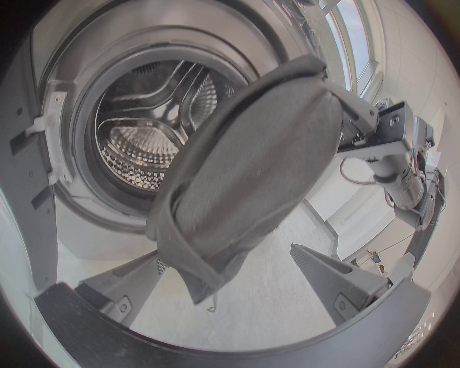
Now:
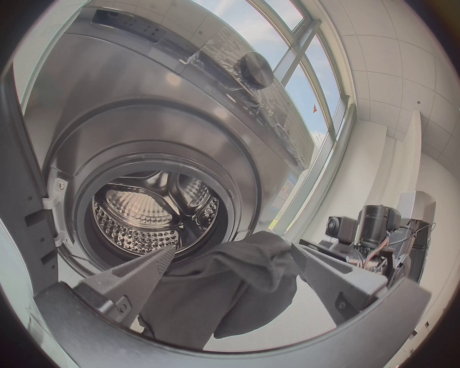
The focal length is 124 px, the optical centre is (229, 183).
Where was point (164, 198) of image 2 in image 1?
[175, 130]
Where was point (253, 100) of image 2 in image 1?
[299, 11]
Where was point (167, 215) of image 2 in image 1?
[177, 152]
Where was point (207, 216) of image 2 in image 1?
hidden
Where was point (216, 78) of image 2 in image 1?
out of view
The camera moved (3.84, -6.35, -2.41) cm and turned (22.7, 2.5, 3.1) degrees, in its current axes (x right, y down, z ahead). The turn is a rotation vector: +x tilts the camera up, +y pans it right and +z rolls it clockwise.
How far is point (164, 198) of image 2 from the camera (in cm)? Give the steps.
Same point in image 1: (175, 130)
Lens distortion: too large to triangulate
Depth by eye ~ 46.4 cm
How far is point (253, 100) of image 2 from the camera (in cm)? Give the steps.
Same point in image 1: (299, 11)
Lens distortion: too large to triangulate
Depth by eye ~ 16.5 cm
